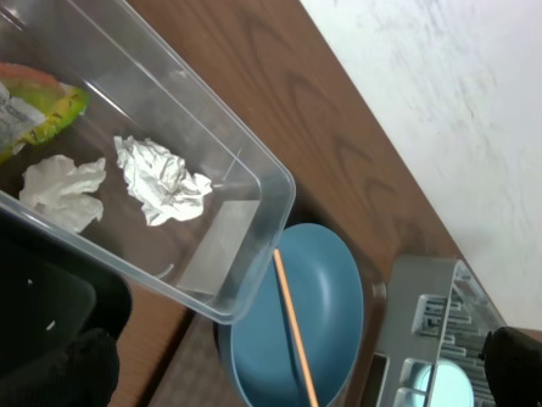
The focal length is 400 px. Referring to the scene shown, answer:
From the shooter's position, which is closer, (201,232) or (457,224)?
(201,232)

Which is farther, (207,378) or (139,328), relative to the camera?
(207,378)

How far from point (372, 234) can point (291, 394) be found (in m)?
0.27

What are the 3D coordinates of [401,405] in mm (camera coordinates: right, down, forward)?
(172, 265, 503)

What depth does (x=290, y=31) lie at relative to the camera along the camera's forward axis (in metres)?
0.49

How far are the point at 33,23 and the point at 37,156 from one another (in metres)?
0.09

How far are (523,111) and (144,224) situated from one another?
19.34 inches

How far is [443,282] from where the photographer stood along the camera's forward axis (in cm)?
56.2

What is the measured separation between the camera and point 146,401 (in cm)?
33.3

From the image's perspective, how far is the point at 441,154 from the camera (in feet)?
2.05

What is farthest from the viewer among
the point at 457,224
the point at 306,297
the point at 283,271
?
the point at 457,224

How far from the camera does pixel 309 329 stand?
47.3cm

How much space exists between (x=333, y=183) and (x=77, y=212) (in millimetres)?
333

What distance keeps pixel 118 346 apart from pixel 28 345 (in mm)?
64

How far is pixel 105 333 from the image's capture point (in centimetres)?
9.6

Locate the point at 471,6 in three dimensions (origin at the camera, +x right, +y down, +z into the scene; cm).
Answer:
(22.4, -22.0, 42.6)

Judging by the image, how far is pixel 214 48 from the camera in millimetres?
412

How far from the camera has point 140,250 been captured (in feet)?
1.10

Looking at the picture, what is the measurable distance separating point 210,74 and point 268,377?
32.1 cm

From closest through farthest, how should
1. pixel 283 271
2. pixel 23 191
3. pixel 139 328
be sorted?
pixel 23 191, pixel 139 328, pixel 283 271

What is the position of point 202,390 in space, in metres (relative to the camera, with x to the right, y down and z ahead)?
(-0.063, 0.175, 0.370)

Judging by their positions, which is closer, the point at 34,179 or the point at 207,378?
the point at 34,179

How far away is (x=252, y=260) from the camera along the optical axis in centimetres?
31.2
